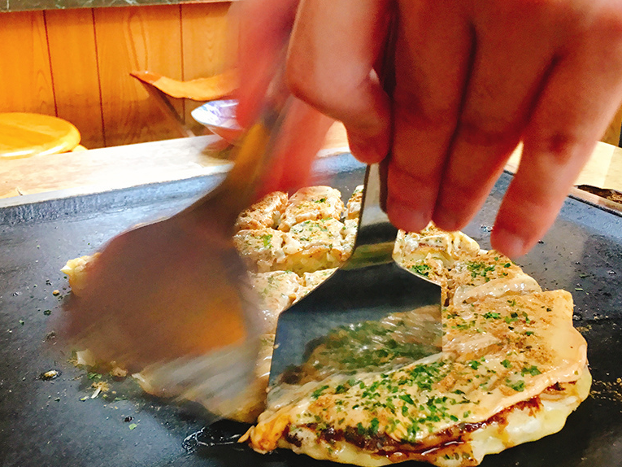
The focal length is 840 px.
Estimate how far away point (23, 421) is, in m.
0.308
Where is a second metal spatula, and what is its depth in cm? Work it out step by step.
Position in the image: (358, 310)
Edges: (271, 404), (395, 228)
Span in pixels = √((395 − 271)² + (404 − 228)²) = 215 px
Actual span ≈ 8.3 cm
Distance from the camera = focal length × actual span ÷ span in pixels = 840 × 8.3 ÷ 215 = 32.4 cm
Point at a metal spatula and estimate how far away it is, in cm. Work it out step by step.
Position in the image: (183, 290)
Edges: (145, 380), (276, 92)
Span in pixels = √((276 − 145)² + (380 − 92)²) = 316 px
Actual span ≈ 13.1 cm
Distance from the camera = focal length × actual span ÷ span in pixels = 840 × 13.1 ÷ 316 = 34.8 cm
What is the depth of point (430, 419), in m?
0.297
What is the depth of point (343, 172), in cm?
51.8
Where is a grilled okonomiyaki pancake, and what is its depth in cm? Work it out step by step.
Position in the image: (396, 357)
Edges: (71, 261), (584, 394)
Span in pixels = √((584 − 71)² + (394 − 261)²) = 530 px
Actual span ≈ 20.4 cm
Distance from the camera = focal length × actual span ÷ span in pixels = 840 × 20.4 ÷ 530 = 32.3 cm
